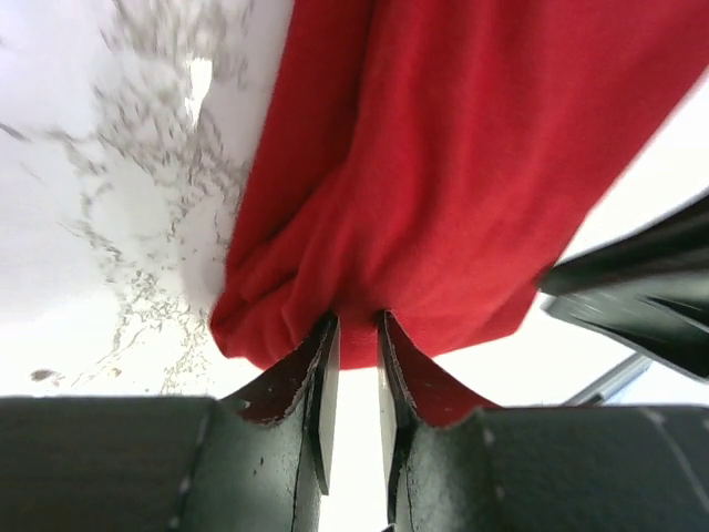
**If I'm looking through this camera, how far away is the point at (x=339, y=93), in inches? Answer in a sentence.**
The estimated depth of the point at (x=339, y=93) from the camera is 5.2 inches.

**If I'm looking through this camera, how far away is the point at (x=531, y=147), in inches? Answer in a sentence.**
The estimated depth of the point at (x=531, y=147) from the camera is 6.4 inches.

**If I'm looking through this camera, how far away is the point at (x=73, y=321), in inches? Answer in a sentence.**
The estimated depth of the point at (x=73, y=321) from the camera is 5.1 inches.

